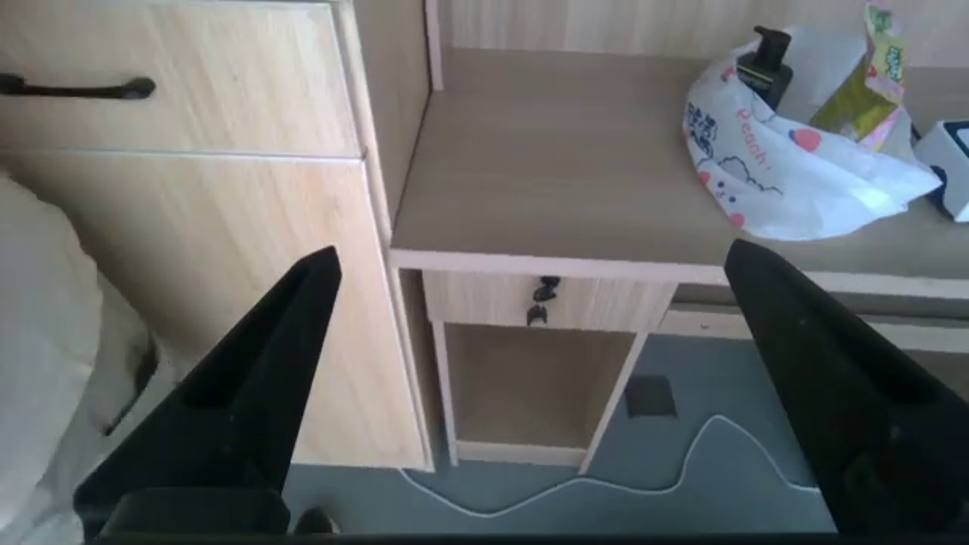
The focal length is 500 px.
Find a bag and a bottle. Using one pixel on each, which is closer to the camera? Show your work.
Bag: pixel (803, 186), depth ≈ 47.8 cm
Bottle: pixel (765, 73), depth ≈ 56.0 cm
Depths: 47.8 < 56.0
Closer: bag
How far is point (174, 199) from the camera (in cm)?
45.5
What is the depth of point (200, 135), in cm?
40.4
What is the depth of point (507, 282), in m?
0.54
